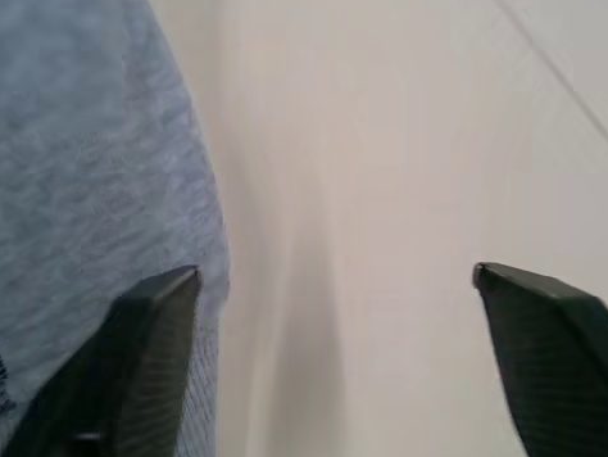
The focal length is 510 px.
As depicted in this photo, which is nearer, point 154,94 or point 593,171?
point 154,94

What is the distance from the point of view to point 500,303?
0.095 m

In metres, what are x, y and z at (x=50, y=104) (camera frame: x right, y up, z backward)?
(-0.050, 0.024, -0.097)

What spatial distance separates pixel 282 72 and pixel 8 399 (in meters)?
0.124

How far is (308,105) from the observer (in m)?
0.170

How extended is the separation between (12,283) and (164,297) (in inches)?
1.58

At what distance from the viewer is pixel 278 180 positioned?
16.0 centimetres

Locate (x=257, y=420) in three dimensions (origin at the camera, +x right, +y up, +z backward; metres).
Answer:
(-0.013, -0.053, -0.140)

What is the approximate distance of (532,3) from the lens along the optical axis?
0.221m

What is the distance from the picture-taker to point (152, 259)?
10.4cm

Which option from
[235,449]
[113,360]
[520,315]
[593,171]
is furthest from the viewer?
[593,171]

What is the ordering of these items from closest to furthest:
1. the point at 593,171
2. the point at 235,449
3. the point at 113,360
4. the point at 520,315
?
the point at 113,360 < the point at 520,315 < the point at 235,449 < the point at 593,171

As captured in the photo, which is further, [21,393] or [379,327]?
[379,327]

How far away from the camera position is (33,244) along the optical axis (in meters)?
0.098

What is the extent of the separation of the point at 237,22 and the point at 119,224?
97 millimetres

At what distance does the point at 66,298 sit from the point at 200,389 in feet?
0.114

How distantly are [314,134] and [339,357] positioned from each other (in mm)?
72

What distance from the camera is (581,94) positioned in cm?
21.4

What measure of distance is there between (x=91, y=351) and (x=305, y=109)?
120 millimetres

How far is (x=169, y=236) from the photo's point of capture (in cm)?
10.7

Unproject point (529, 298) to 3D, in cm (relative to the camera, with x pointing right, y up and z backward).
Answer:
(3.6, -1.1, -8.3)

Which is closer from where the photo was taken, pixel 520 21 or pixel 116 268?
pixel 116 268

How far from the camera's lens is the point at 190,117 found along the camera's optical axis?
115 millimetres
